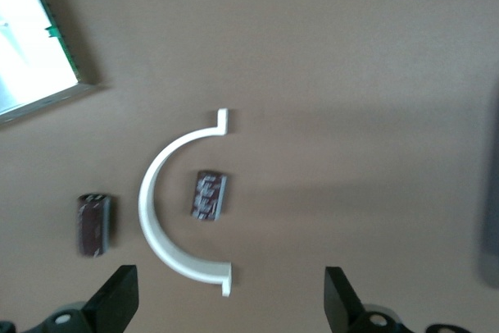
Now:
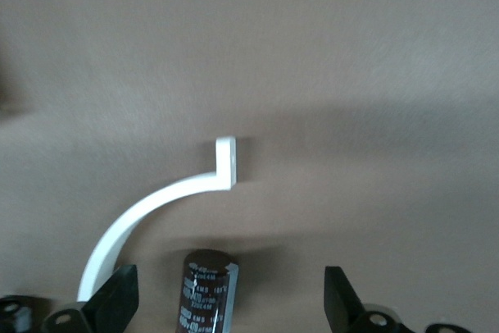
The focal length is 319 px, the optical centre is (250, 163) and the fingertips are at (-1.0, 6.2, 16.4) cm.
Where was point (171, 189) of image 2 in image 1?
[193, 133]
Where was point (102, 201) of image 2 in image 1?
[151, 141]
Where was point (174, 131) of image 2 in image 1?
[194, 104]
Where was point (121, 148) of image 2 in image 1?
[163, 111]
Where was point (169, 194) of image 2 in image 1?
[192, 136]
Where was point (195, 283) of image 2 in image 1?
[203, 183]
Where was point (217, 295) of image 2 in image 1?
[215, 188]
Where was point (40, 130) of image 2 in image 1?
[118, 99]
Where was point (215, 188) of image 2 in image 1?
[216, 134]
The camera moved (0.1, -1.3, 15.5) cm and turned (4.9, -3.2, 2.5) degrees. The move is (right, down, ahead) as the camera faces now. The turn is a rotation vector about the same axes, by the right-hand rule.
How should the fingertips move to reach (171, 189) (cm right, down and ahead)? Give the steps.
Same point in image 1: (193, 133)
Lens distortion: small
Corrected for the turn = (193, 133) rotated by (-4.9, 3.2, -2.5) degrees = (211, 163)
Disparity in x = 211 - 171 = 40 px
Pixels from centre = 211 - 250 = -39 px
Depth = (focal length * move right - pixels from centre * move ahead) / disparity = (319 * 0.1 - (-39) * 15.5) / 40 = (31.9 - (-604.5)) / 40 = 636.4 / 40 = 15.9 cm
Right of the camera = (x - centre x) * depth / focal length = (171 - 250) * 15.9 / 319 = -3.9 cm
Down from the camera = (y - centre y) * depth / focal length = (189 - 163) * 15.9 / 319 = 1.3 cm
From the fingertips = (right, down, depth) - fingertips = (-3.9, 1.3, 15.9) - (-1.0, 6.2, 16.4) = (-2.9, -4.9, -0.5) cm
Would the fingertips close on that exact spot? no
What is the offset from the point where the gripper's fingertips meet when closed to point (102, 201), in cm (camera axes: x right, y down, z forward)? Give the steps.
Same point in image 1: (151, 141)
Lens distortion: small
Corrected for the turn = (151, 141) rotated by (-4.9, 3.2, -2.5) degrees = (170, 172)
Disparity in x = 170 - 102 = 68 px
Pixels from centre = 170 - 250 = -80 px
Depth = (focal length * move right - pixels from centre * move ahead) / disparity = (319 * 0.1 - (-80) * 15.5) / 68 = (31.9 - (-1240)) / 68 = 1271.9 / 68 = 18.7 cm
Right of the camera = (x - centre x) * depth / focal length = (102 - 250) * 18.7 / 319 = -8.7 cm
Down from the camera = (y - centre y) * depth / focal length = (201 - 163) * 18.7 / 319 = 2.2 cm
From the fingertips = (right, down, depth) - fingertips = (-8.7, 2.2, 18.7) - (-1.0, 6.2, 16.4) = (-7.7, -4.0, 2.3) cm
Would the fingertips close on that exact spot? no
